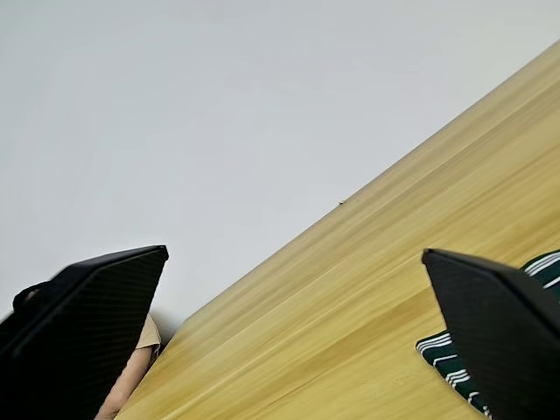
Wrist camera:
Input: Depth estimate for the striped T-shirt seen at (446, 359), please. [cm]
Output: 21.4 cm, roughly.
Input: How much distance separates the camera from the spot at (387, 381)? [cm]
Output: Around 23.9 cm.
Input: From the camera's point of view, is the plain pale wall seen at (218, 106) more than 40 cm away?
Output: yes
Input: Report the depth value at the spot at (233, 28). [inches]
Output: The camera is 24.6 in from the spot at (233, 28).
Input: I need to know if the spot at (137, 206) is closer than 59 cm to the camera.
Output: no
